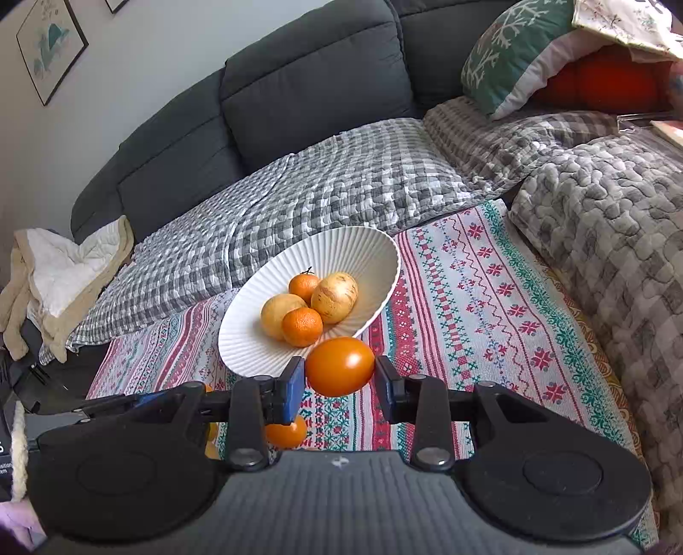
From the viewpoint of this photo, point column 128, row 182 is 102.4 cm away.
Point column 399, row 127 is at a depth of 66.5 cm.
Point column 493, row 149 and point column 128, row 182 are 127.3 cm apart.
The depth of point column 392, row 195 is 38.8 cm.
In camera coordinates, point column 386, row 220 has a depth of 37.9 cm.
